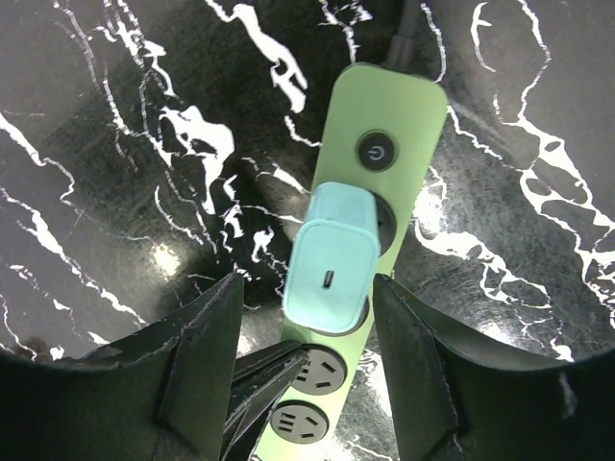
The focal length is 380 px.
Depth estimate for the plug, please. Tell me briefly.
The plug sits about 122 mm away.
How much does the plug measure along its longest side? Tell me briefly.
About 58 mm, I think.
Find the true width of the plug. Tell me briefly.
Maybe 28 mm.
